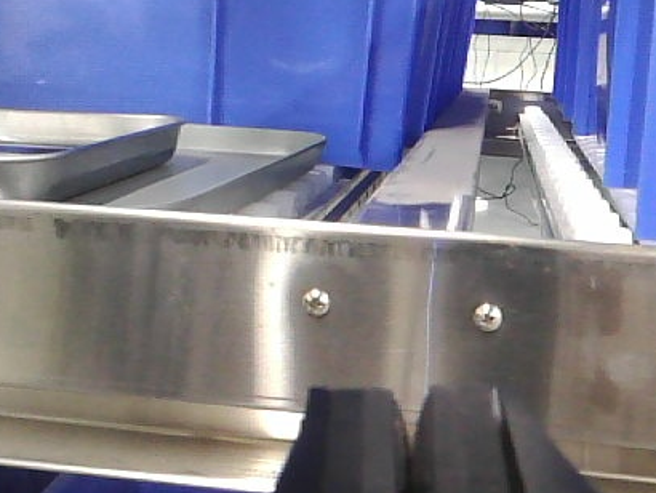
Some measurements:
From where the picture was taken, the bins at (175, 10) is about 511 mm away.
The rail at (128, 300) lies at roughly 264 mm from the camera.
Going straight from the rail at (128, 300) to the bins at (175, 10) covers 299 mm.
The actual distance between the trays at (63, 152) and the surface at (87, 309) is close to 91 mm.
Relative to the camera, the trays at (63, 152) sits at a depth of 331 mm.
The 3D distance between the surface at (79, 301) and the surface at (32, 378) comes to 34 mm.
